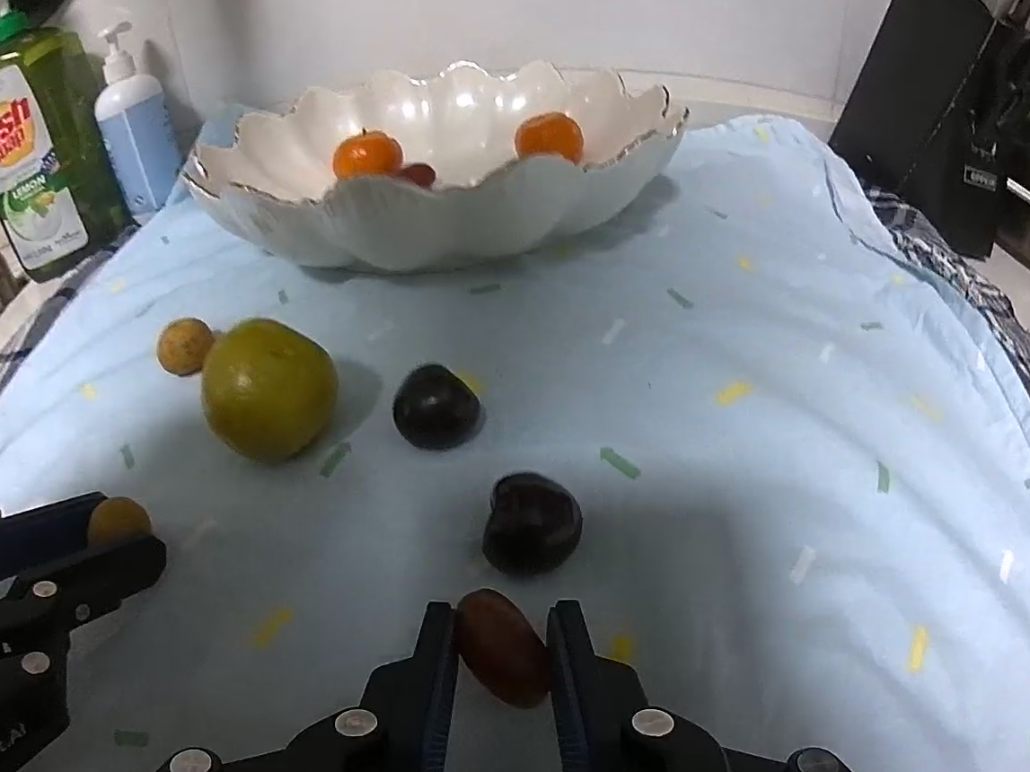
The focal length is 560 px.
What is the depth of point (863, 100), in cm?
31.1
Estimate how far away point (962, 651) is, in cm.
11.8
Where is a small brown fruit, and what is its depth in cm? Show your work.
Location: (496, 642)
Opposite edges: (463, 598), (541, 701)
Size in the image = sqrt((541 - 463)^2 + (701 - 598)^2) = 129 px
Real size ≈ 2.8 cm
Depth = focal length * real size / size in the image = 560 * 2.8 / 129 = 12.2 cm
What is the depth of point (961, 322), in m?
0.197
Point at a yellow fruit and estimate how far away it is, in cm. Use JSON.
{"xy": [267, 382], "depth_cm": 15.9}
